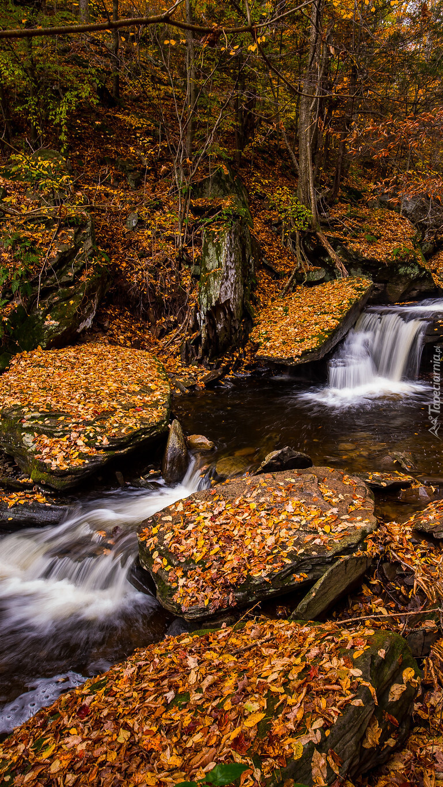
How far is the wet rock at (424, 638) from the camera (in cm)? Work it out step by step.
Endpoints: (408, 645), (438, 633)
Physical size ≈ 26.6 cm
Size in pixels = √((438 − 408)² + (645 − 633)²) = 32 px
Focal length ≈ 370 px
Distance = focal length × physical size / size in pixels = 370 × 26.6 / 32 = 307.6 cm
